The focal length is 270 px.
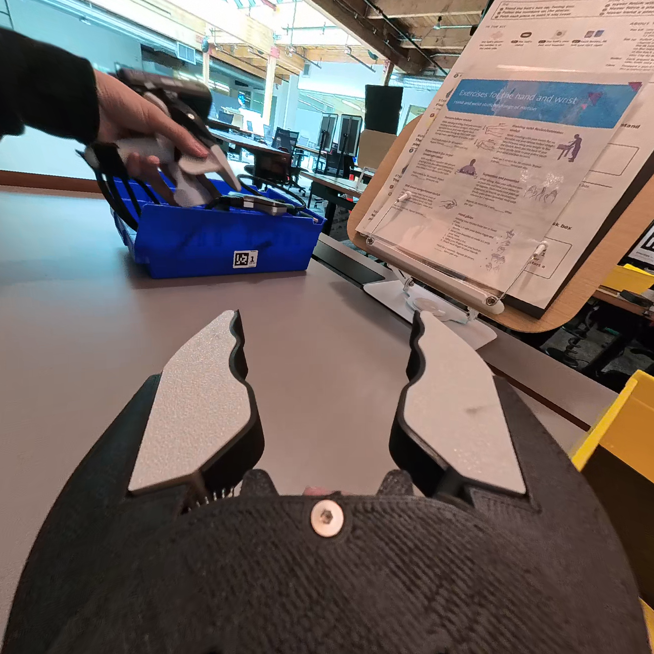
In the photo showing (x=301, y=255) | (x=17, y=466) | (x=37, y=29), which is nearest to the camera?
(x=17, y=466)

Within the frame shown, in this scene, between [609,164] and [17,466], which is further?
[609,164]

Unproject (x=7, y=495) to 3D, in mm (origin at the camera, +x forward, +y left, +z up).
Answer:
(157, 182, -96)

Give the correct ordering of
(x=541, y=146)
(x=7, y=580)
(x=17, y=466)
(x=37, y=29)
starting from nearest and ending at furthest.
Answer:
1. (x=7, y=580)
2. (x=17, y=466)
3. (x=541, y=146)
4. (x=37, y=29)

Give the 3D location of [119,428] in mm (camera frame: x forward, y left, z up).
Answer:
(70, 53, -26)

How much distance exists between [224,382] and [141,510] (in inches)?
1.41

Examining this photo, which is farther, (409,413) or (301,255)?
(301,255)

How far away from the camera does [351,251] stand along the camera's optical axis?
2.372 ft

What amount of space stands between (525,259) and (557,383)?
0.22 metres

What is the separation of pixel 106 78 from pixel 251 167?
3984 mm

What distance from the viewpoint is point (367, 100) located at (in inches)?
69.05

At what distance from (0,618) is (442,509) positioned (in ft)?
0.67

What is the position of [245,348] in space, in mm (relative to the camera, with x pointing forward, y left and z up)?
(310, 93, -24)

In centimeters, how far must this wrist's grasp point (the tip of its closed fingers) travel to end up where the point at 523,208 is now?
35.0

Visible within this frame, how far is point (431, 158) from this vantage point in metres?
0.41

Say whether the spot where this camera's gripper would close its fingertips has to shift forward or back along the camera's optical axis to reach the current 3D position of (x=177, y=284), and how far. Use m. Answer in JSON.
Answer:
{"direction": "forward", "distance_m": 0.239}

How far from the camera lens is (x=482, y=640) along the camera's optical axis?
3.8cm

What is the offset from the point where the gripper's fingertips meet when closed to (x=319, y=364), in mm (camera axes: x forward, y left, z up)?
(174, 9, -52)

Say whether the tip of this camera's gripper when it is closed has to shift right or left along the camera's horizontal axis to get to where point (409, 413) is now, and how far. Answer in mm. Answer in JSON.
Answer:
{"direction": "right", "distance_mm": 22}

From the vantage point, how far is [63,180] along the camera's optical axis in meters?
0.56

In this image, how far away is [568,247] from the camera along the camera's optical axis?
12.57 inches

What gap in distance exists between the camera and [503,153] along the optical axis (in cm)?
36.8

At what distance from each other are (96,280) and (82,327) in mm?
101

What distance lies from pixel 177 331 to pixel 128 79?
303 millimetres

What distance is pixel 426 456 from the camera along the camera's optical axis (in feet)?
0.22

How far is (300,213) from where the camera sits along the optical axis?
0.48 m
